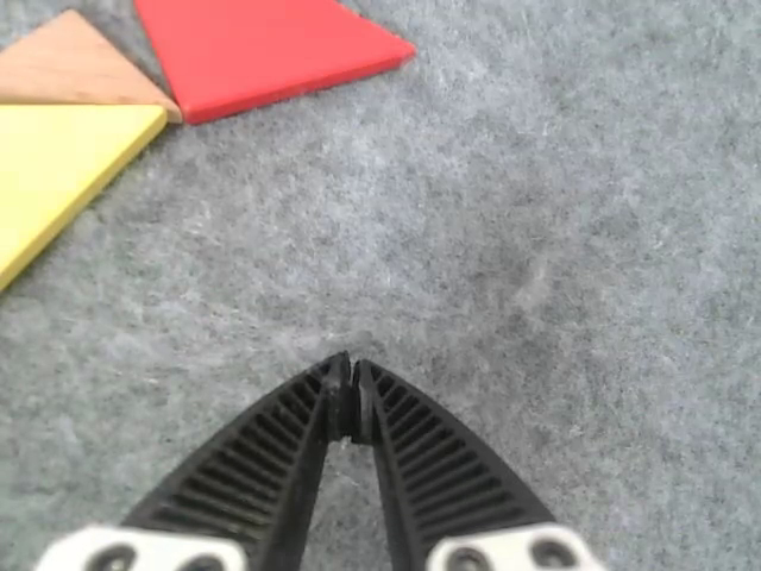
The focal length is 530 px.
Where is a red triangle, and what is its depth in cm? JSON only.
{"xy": [269, 48], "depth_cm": 14.4}
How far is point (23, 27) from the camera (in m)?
0.13
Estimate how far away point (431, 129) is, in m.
0.16
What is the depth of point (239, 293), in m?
0.14
